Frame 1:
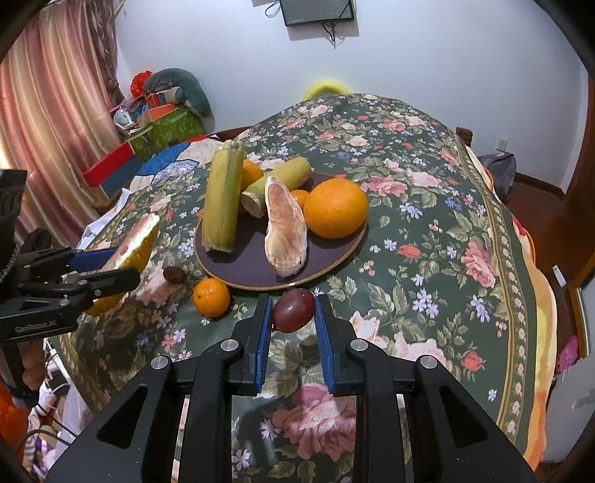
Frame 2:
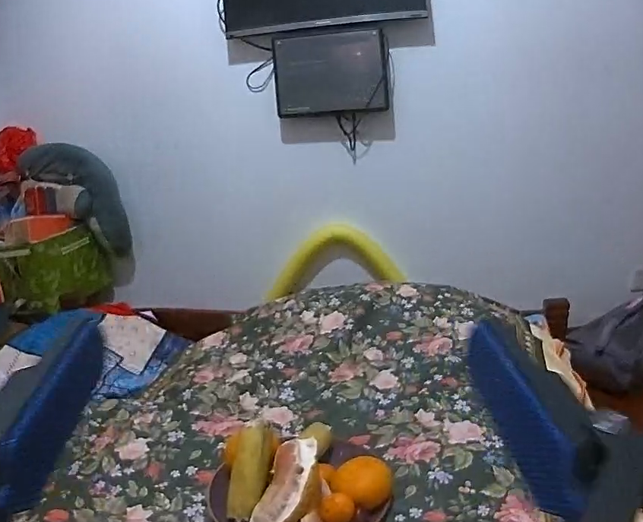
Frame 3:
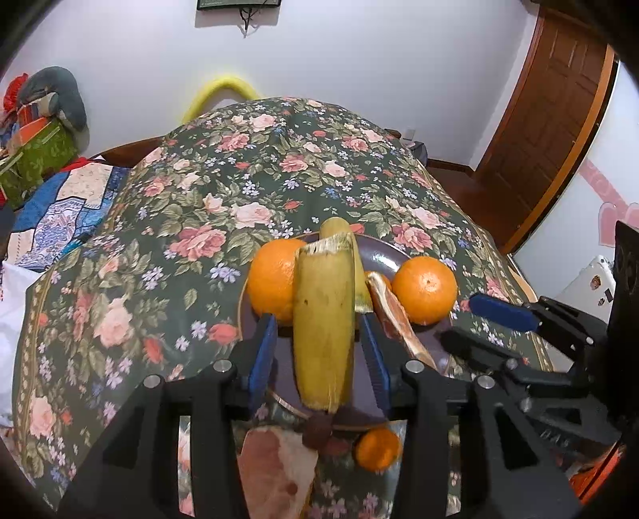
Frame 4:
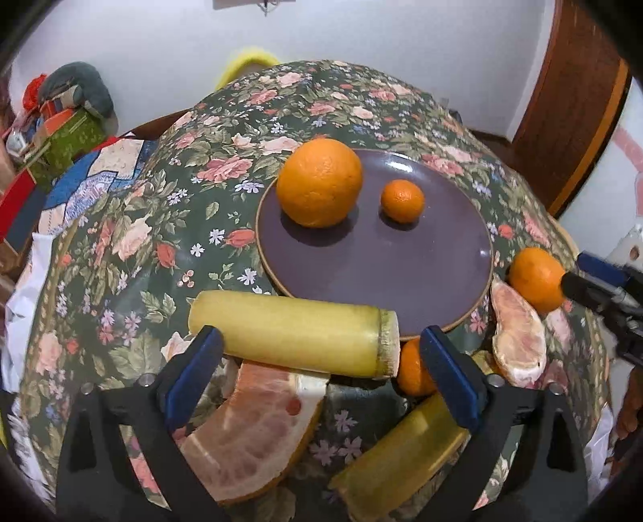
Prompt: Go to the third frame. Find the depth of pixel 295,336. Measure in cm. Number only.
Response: 14.4

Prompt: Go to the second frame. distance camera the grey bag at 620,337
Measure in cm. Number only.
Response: 135.9

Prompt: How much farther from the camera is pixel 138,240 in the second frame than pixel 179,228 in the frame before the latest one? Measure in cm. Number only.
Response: 167.5

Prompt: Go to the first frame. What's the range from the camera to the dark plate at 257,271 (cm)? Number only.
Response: 21.5

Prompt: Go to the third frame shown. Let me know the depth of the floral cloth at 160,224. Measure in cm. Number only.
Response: 22.9

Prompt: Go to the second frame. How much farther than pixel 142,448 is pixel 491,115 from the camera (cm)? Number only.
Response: 100.9

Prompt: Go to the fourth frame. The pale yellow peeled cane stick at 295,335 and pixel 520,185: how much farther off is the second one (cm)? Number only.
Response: 17.6

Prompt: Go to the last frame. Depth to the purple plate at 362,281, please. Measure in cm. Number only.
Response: 16.9

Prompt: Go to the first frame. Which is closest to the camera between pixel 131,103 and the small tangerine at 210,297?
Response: small tangerine at 210,297

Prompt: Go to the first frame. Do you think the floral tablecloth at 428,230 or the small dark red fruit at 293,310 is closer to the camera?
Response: small dark red fruit

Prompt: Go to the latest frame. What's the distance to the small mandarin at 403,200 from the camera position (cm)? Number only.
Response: 18.5

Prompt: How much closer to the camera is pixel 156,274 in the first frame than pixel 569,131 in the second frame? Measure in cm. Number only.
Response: 127.0

